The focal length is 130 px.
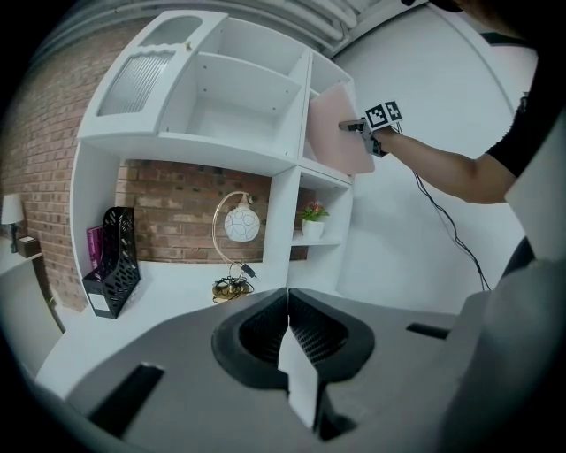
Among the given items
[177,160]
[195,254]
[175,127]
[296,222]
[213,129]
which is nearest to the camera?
[175,127]

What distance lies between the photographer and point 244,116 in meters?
0.50

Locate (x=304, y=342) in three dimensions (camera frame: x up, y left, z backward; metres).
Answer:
(-0.085, -0.015, -0.077)

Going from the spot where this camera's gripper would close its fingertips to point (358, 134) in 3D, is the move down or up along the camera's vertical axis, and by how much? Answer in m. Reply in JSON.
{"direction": "up", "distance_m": 0.361}

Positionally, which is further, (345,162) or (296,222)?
(296,222)

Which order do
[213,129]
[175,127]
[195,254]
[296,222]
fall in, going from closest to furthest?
[175,127] < [213,129] < [195,254] < [296,222]

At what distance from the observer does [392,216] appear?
1.698 feet

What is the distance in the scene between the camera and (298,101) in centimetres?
38.8

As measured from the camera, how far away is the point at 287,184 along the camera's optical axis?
17.56 inches

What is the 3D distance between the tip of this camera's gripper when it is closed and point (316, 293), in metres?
0.02

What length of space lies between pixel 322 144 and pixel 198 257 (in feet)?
2.48

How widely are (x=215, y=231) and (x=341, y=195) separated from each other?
61.2cm

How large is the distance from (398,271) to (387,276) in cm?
5.8

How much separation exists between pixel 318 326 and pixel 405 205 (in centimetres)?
66.8

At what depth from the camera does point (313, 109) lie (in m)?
0.41

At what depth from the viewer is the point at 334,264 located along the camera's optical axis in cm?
57.7

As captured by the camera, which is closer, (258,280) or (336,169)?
(336,169)

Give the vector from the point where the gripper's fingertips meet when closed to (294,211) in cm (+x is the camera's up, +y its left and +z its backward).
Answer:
(9.5, -2.5, -31.2)

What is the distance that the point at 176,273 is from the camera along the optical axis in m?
0.46

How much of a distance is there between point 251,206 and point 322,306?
2.083 feet

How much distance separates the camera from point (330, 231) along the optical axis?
61.6 centimetres

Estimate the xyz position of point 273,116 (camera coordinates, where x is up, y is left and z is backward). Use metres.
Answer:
(0.533, 0.050, -0.546)

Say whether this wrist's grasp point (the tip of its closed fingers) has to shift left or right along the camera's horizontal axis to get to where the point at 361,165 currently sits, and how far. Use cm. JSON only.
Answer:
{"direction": "right", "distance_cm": 28.2}

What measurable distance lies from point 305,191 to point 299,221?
0.18m

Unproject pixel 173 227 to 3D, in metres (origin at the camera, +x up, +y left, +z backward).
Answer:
(-0.013, 0.501, -0.508)

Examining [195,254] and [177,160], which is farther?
[195,254]

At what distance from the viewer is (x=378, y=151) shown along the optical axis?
0.33 meters
